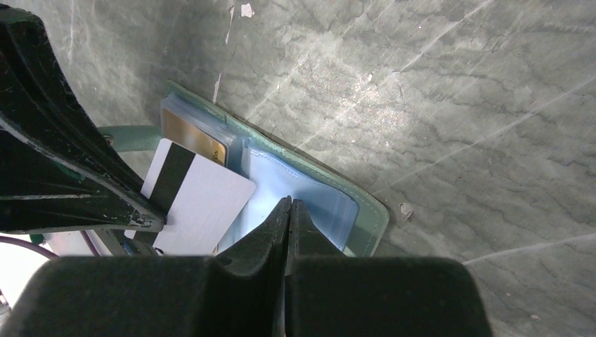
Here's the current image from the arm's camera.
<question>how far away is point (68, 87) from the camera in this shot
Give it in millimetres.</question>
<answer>around 155 mm</answer>
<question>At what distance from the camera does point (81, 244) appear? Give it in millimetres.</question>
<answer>around 495 mm</answer>
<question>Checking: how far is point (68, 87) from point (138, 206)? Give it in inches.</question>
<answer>around 2.8 in</answer>
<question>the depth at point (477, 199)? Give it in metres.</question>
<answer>around 0.105 m</answer>
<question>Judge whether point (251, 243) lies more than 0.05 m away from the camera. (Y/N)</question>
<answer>Y</answer>
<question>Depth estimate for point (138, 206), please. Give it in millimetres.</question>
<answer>around 169 mm</answer>
